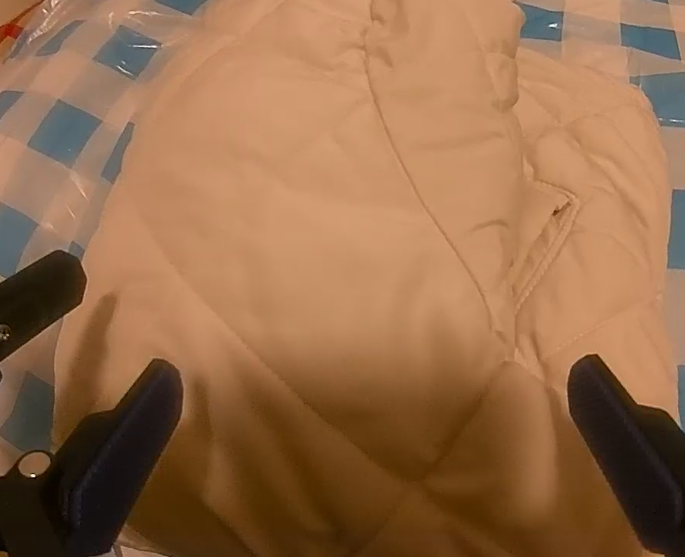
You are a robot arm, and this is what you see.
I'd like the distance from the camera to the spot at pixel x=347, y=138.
approx. 17.6 cm
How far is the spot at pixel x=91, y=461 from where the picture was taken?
approx. 7.3 cm
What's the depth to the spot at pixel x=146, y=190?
approx. 19.5 cm
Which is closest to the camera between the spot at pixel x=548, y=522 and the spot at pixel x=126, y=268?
the spot at pixel x=548, y=522
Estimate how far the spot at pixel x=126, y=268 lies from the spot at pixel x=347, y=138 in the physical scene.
approx. 10.4 cm
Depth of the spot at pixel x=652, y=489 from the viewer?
approx. 6.6 cm
